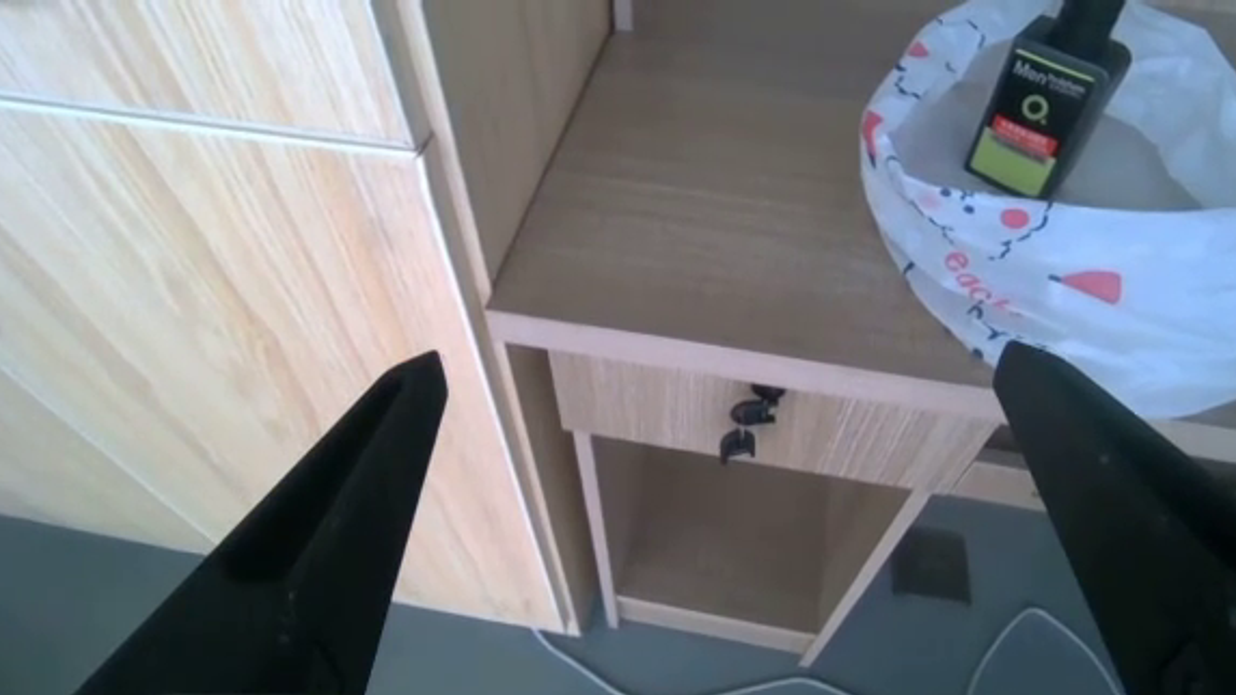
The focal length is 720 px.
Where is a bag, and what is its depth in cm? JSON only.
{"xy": [1161, 277], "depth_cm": 31.7}
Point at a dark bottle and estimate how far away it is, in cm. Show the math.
Position in the image: (1066, 65)
Edge pixels: (1006, 64), (1098, 115)
Span in the image = sqrt((1098 - 1006)^2 + (115 - 64)^2) = 105 px
True span ≈ 6.3 cm
Depth = focal length * true span / span in the image = 720 * 6.3 / 105 = 43.2 cm
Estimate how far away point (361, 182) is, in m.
0.363
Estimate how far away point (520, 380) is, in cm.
51.4
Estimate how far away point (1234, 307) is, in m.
0.324
